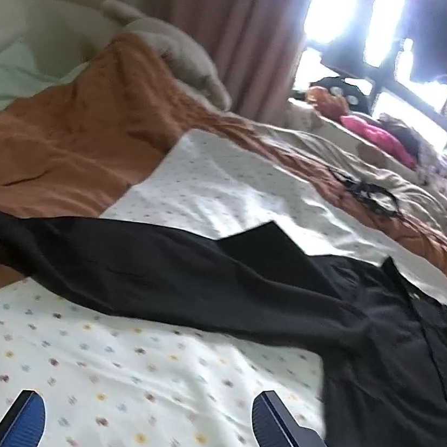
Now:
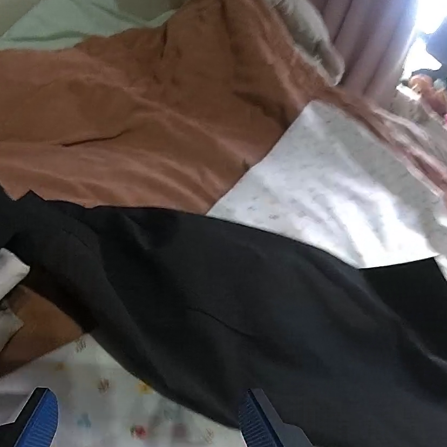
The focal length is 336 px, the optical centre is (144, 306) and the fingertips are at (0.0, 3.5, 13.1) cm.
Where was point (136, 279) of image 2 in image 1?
[53, 249]
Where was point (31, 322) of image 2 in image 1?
out of view
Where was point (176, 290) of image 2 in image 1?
[75, 252]
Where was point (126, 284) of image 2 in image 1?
[47, 251]
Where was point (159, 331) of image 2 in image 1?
[66, 271]
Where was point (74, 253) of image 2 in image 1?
[18, 239]
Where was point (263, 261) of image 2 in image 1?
[133, 237]
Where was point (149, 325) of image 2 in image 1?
[60, 268]
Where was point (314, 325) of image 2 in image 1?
[165, 267]
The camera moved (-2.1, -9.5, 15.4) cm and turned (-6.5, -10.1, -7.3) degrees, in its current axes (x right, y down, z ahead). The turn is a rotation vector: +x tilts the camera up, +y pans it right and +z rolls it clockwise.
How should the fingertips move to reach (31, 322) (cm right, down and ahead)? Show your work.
Match in image 1: out of view, so can't triangulate
Estimated depth ≈ 18.2 cm
Right of the camera ≈ -6.4 cm
Down from the camera ≈ 0.9 cm
From the fingertips = (right, down, depth) - fingertips = (-6.4, 0.9, 18.2) - (0.0, 3.5, 13.1) = (-6.4, -2.6, 5.1) cm
Is that point where the fingertips would close? no
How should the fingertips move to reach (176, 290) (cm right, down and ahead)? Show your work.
Match in image 1: (75, 252)
Lens distortion: small
Without the rotation = (75, 252) rotated by (6.5, 10.1, 7.3) degrees = (144, 209)
Parallax in y = 209 - 290 = -81 px
Pixels from centre = 209 - 306 = -97 px
Depth = (focal length × move down - pixels from centre × move ahead) / parallax = (336 × (-9.5) - (-97) × 15.4) / (-81) = (-3192 - (-1493.8)) / (-81) = -1698.2 / (-81) = 21.0 cm
Right of the camera = (x - centre x) × depth / focal length = (176 - 144) × 21.0 / 336 = 2.0 cm
Down from the camera = (y - centre y) × depth / focal length = (290 - 306) × 21.0 / 336 = -1.0 cm
From the fingertips = (right, down, depth) - fingertips = (2.0, -1.0, 21.0) - (0.0, 3.5, 13.1) = (2.0, -4.5, 7.9) cm
Is that point where the fingertips would close? no
